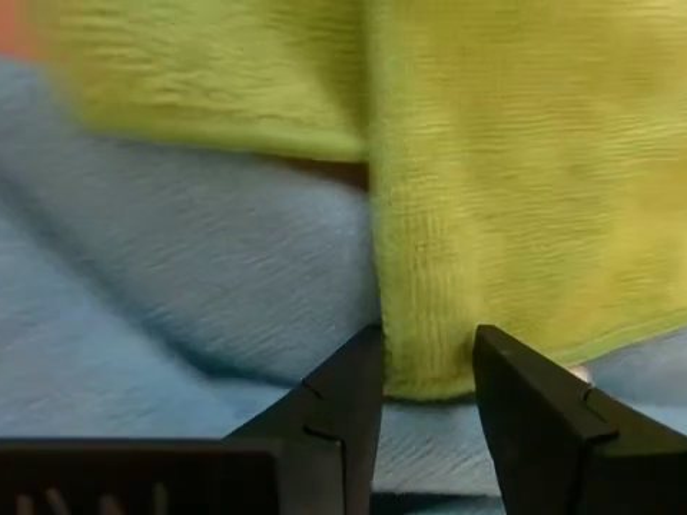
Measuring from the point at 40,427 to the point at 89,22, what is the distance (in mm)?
72

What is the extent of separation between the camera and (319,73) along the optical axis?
0.095m

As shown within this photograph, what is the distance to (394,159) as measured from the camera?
0.098 meters

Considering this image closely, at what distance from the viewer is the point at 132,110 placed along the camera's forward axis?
0.085 meters

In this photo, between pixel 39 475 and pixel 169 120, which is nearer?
pixel 39 475

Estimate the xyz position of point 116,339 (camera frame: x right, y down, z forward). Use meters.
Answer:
(-0.044, 0.016, 0.093)

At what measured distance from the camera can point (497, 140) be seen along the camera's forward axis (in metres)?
0.105

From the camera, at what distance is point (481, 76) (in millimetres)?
102

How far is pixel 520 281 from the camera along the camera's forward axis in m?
0.109

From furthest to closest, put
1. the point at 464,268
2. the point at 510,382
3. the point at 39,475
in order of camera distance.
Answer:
the point at 464,268
the point at 510,382
the point at 39,475

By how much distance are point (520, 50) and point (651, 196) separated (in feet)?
0.178

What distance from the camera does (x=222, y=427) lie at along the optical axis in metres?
0.096

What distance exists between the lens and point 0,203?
0.087m

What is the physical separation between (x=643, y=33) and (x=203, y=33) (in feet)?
0.330

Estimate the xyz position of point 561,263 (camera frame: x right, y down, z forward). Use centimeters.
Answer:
(5.4, 0.2, 11.1)

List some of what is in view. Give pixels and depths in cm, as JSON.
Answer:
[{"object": "green cloth", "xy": [424, 329], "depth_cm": 10.3}]

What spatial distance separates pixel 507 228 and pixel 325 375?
59mm

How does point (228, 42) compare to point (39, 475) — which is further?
point (228, 42)
